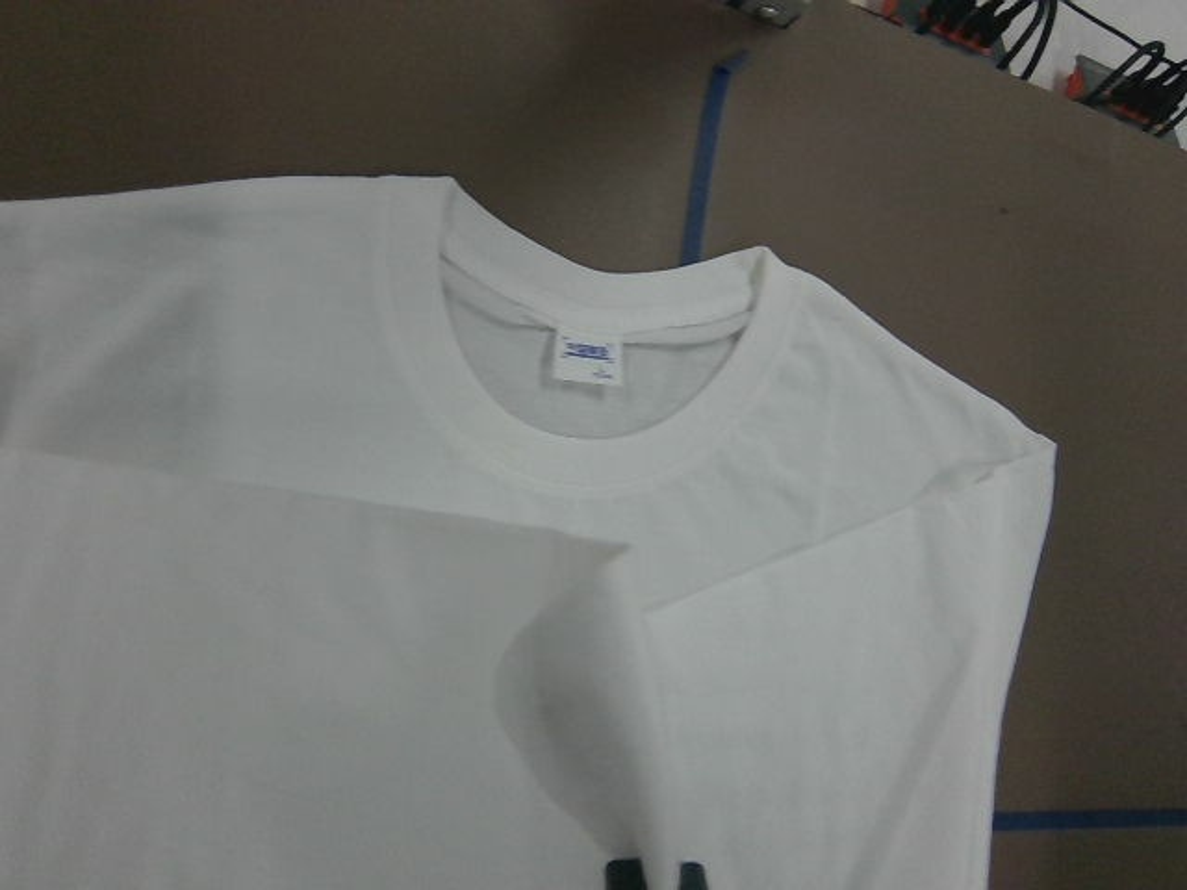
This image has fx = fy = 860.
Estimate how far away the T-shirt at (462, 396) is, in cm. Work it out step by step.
True size ≈ 46.7 cm
Edge pixels: (156, 189), (995, 757)
Size in the image = √((995 - 156)² + (757 - 189)²) = 1013 px
Distance from the camera = focal length × true size / size in the image = 860 × 46.7 / 1013 = 39.6 cm
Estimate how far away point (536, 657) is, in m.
0.197
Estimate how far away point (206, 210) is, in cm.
31.5
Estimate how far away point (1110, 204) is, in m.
0.513
